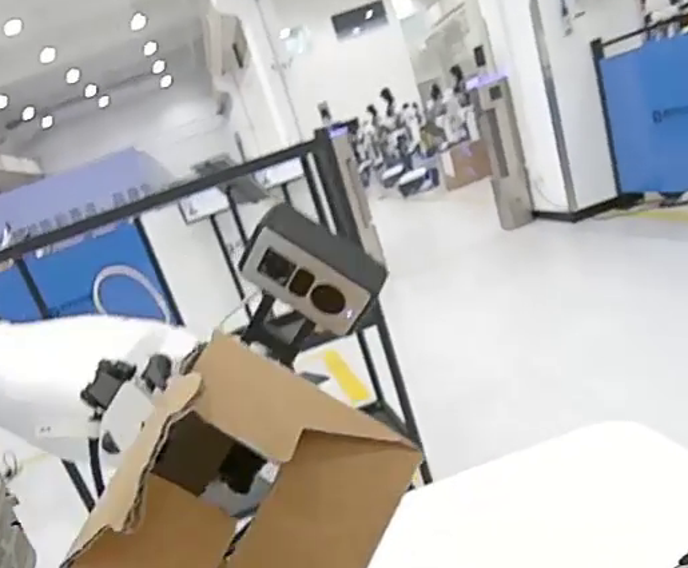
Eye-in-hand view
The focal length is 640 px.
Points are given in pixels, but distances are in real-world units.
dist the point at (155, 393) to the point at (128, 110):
234.4 inches
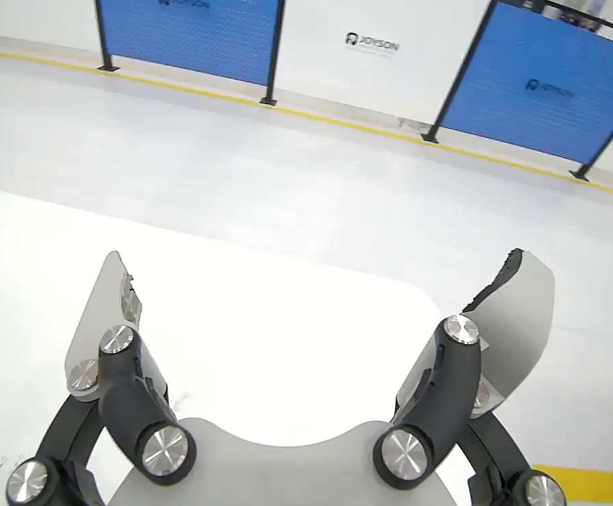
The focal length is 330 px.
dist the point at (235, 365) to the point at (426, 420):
12.8 inches
